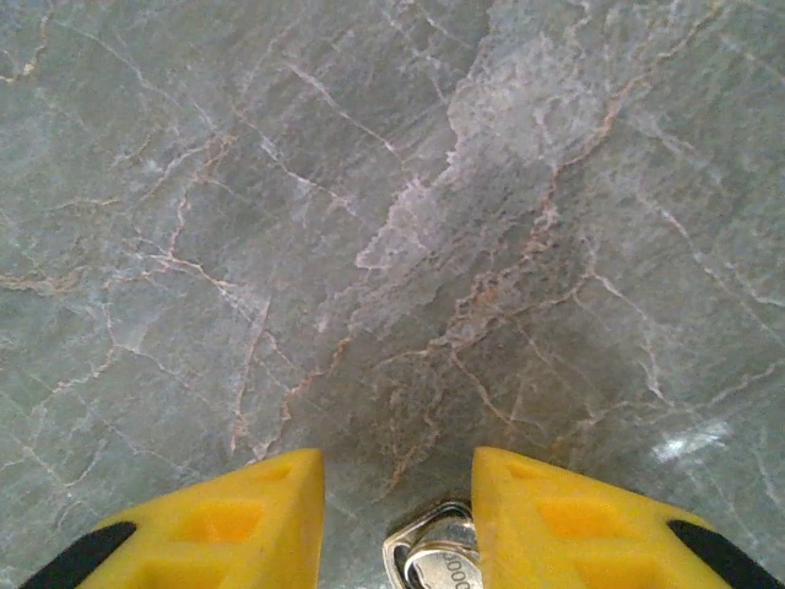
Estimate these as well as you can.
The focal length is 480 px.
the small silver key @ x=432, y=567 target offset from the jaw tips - 1 centimetre right / 2 centimetres down / 0 centimetres back.
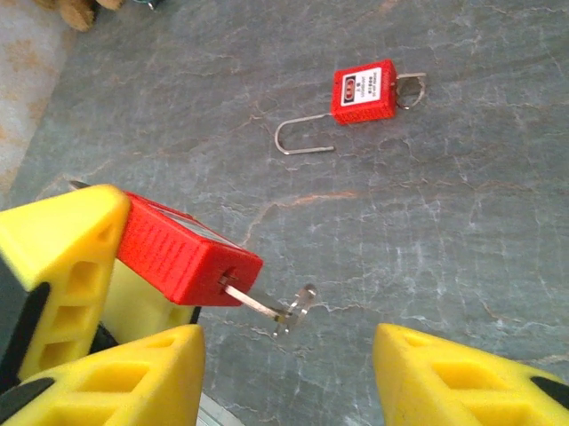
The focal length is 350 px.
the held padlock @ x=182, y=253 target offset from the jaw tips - 3 centimetres left / 2 centimetres up / 2 centimetres forward.
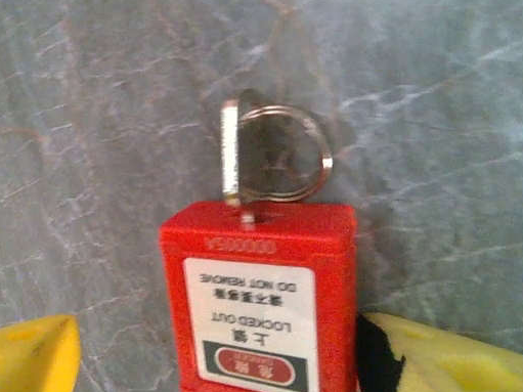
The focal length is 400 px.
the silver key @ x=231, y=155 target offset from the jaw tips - 0 centimetres right / 4 centimetres up / 1 centimetre forward.
